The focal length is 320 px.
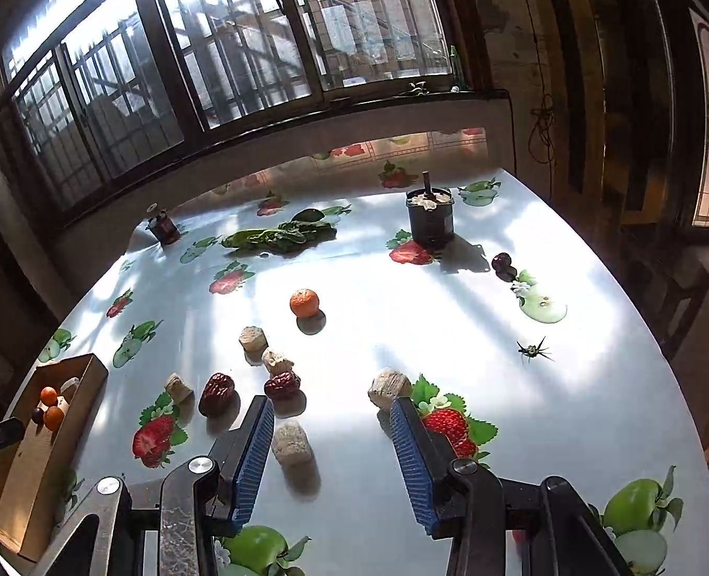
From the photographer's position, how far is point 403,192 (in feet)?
1.841

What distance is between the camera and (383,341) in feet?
0.961

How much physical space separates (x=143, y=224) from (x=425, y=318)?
30.70 inches

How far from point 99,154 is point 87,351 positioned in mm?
1557

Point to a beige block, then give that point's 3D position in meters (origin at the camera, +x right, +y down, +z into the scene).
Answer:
[291, 443], at (-0.043, 0.107, 0.201)

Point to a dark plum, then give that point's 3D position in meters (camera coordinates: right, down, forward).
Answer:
(502, 262), at (0.163, -0.030, 0.329)

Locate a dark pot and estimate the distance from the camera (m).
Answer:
[430,215], 0.379 m

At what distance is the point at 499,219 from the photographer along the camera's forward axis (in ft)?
1.360

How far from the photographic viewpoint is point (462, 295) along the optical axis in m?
0.320

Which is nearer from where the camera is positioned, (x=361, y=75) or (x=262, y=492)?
(x=262, y=492)

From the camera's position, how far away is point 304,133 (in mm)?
1175

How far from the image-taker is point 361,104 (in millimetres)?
1112

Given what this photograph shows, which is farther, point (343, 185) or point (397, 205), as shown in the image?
point (343, 185)

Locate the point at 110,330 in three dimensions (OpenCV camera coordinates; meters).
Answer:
(-0.409, 0.063, 0.426)

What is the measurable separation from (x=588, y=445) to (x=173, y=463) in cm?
33.8

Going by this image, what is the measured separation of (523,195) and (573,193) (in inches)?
40.61

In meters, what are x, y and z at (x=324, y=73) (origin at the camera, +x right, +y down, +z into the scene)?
(-0.106, -0.914, 1.141)

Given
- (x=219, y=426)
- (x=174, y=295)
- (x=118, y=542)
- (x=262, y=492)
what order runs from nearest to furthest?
1. (x=118, y=542)
2. (x=262, y=492)
3. (x=219, y=426)
4. (x=174, y=295)

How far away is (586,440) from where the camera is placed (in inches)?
6.61

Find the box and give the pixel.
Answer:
[52, 430]

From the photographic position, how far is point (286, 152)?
1.222 meters
